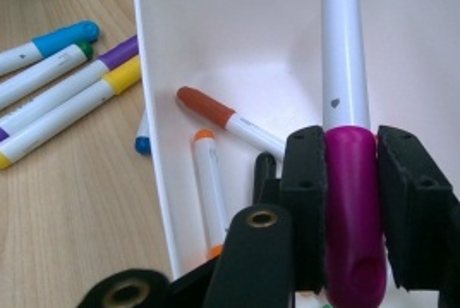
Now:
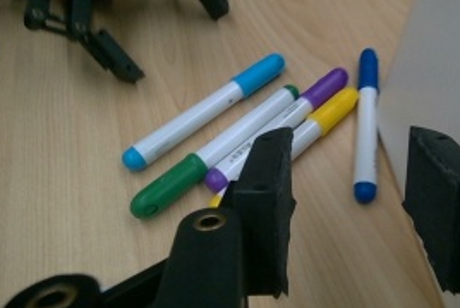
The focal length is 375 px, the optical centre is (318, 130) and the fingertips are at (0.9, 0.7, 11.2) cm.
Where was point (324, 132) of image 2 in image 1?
[118, 91]
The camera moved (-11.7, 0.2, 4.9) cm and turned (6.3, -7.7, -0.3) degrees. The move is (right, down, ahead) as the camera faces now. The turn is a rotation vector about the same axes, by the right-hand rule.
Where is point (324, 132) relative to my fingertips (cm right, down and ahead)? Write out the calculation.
Match in image 1: (118, 91)
Lens distortion: small
Without the rotation = (118, 91) rotated by (-6.3, 7.7, 0.3) degrees = (180, 133)
Shift in x = 180 - 324 = -144 px
Pixels from centre = 180 - 318 = -138 px
Depth = (focal length · move right - pixels from centre · move ahead) / shift = (375 · (-11.7) - (-138) · 4.9) / (-144) = (-4387.5 - (-676.2)) / (-144) = -3711.3 / (-144) = 25.8 cm
Right of the camera = (x - centre x) · depth / focal length = (324 - 318) · 25.8 / 375 = 0.4 cm
Down from the camera = (y - centre y) · depth / focal length = (132 - 130) · 25.8 / 375 = 0.1 cm
Offset = (right, down, depth) - fingertips = (0.4, 0.1, 25.8) - (0.9, 0.7, 11.2) = (-0.5, -0.6, 14.6) cm
Would the fingertips close on that exact spot? no
